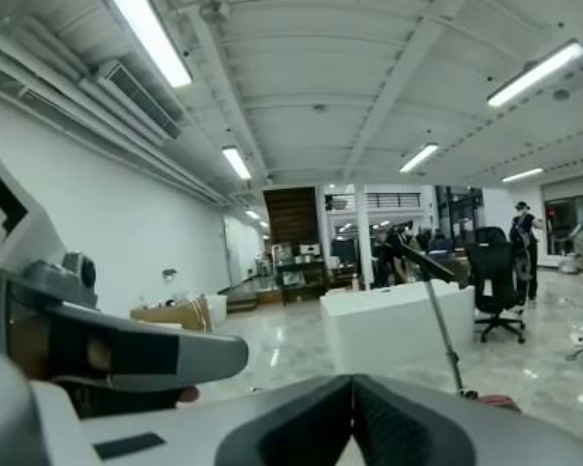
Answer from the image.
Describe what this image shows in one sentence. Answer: A wide-angle view past a gripper into a bright white workspace with a shiny floor, a white boxy counter, a black office chair, a staircase at the back and a few people around.
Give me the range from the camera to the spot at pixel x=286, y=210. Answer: 5.22 meters
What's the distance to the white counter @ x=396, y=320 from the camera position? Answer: 1.44 meters
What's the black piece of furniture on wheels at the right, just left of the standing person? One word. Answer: Chair
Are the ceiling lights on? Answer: Yes, the ceiling lights are on.
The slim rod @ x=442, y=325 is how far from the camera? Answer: 0.68 meters
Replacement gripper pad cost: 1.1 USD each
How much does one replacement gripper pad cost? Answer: One replacement gripper pad costs 1.1 USD.
